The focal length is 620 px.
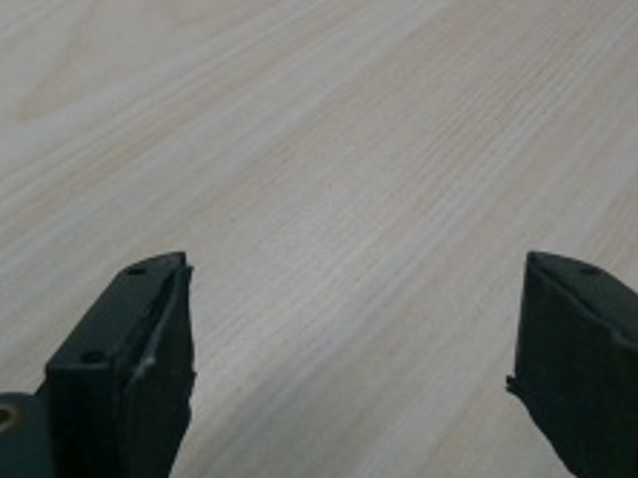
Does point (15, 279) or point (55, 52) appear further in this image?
point (55, 52)

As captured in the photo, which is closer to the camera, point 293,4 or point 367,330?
point 367,330

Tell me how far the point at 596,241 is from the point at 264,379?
99mm

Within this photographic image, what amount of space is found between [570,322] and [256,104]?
121 millimetres

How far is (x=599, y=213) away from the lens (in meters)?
0.18

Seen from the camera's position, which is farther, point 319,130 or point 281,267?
point 319,130

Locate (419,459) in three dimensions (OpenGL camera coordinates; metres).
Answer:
(0.022, -0.047, -0.133)

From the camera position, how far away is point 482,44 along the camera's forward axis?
0.21 m

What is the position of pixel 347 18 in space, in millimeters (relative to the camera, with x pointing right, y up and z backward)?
(9, 72, -206)

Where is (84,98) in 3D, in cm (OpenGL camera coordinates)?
(-6.6, 3.9, -17.4)

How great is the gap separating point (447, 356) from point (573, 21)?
0.14 meters

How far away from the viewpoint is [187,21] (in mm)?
196

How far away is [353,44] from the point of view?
0.654 ft

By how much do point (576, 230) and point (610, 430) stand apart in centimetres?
10.6

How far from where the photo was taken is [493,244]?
166 millimetres

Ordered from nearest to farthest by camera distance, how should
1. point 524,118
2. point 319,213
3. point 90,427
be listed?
point 90,427
point 319,213
point 524,118

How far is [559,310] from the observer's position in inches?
3.40

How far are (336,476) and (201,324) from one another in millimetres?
45

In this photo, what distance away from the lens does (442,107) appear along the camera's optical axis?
0.19 metres

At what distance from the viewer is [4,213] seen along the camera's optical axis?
152 millimetres

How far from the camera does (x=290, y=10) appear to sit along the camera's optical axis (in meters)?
0.20

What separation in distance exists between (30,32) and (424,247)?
133 millimetres

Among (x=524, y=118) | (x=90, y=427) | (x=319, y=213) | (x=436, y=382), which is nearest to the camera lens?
(x=90, y=427)
